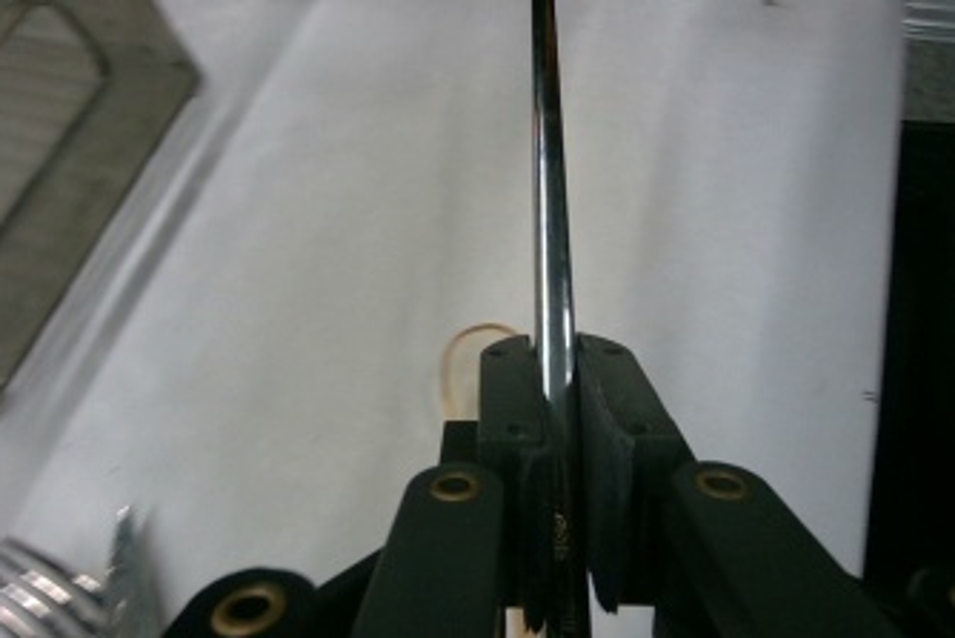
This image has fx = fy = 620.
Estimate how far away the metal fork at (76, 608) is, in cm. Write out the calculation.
Physical size ≈ 4.1 cm
Opposite edges: (1, 627), (151, 591)
Size in pixels = √((151 - 1)² + (627 - 591)²) = 154 px
Depth = focal length · physical size / size in pixels = 620 · 4.1 / 154 = 16.5 cm
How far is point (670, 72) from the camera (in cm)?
21.3
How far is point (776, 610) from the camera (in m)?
0.052
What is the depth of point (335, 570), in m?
0.161
